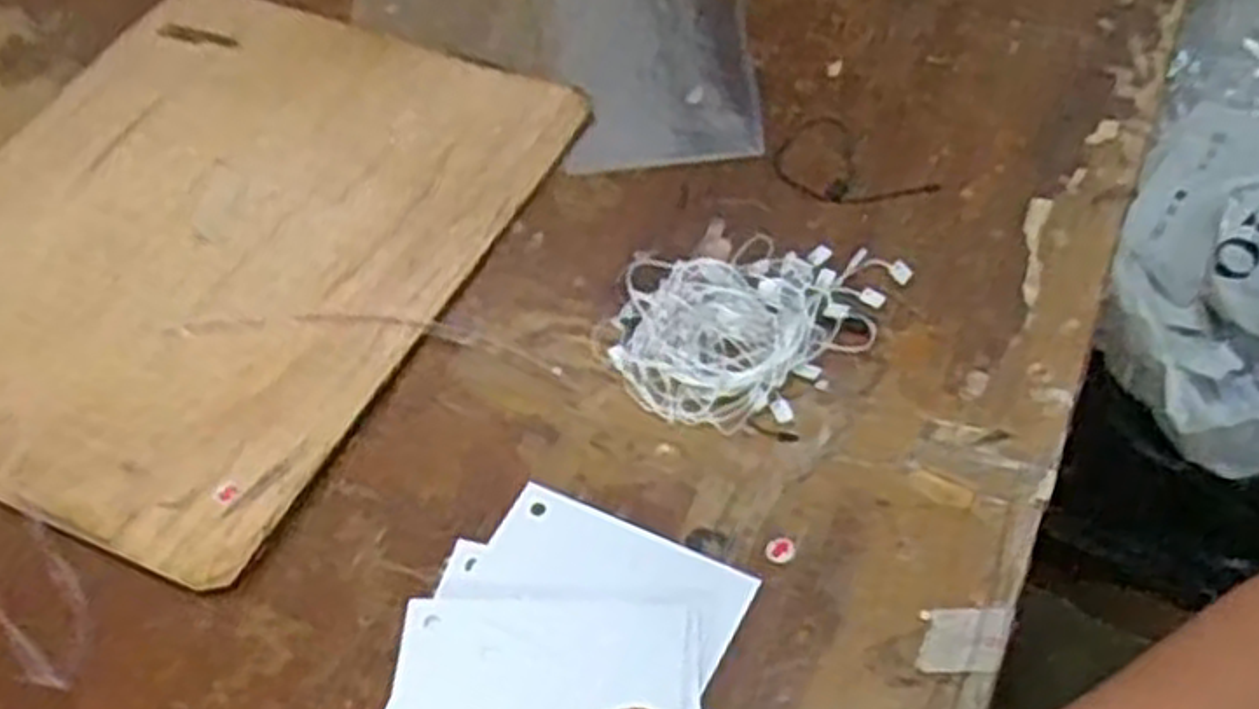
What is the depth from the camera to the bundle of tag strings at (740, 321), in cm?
49.0
